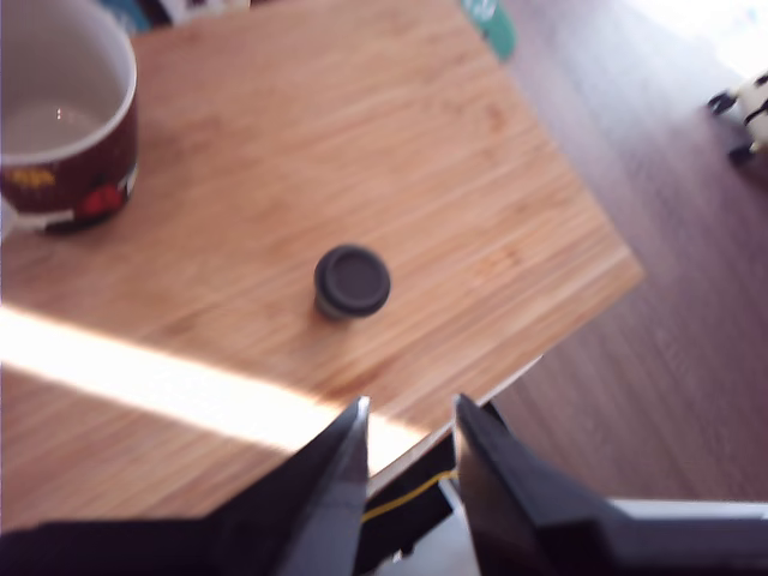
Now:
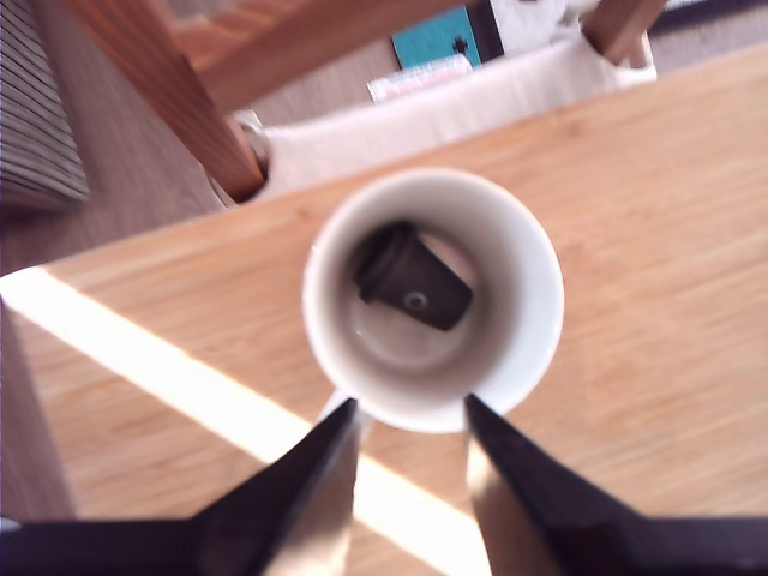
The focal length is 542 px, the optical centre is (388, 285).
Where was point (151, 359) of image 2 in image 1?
out of view
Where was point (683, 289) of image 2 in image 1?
[313, 141]
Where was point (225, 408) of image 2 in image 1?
out of view
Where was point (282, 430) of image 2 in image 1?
out of view
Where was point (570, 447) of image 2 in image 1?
[244, 278]
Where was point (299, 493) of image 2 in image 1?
on the gripper
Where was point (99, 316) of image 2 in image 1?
out of view
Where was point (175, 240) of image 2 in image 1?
out of view
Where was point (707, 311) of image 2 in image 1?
[336, 156]
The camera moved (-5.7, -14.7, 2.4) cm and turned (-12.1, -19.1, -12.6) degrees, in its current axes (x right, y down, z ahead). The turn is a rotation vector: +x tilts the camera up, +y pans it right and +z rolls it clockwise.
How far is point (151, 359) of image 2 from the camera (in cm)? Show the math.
Same point in image 1: out of view, so can't triangulate
Estimated depth ~ 25.5 cm
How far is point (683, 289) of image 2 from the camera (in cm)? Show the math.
Same point in image 1: (313, 141)
Lens distortion: small
With the camera's turn undone = (313, 141) rotated by (12.1, 19.1, 12.6) degrees = (547, 11)
Disparity in y = 11 - 289 = -278 px
Pixels from centre = 11 - 285 = -274 px
Depth = (focal length * move down - pixels from centre * move ahead) / disparity = (542 * (-14.7) - (-274) * 2.4) / (-278) = (-7967.4 - (-657.6)) / (-278) = -7309.8 / (-278) = 26.3 cm
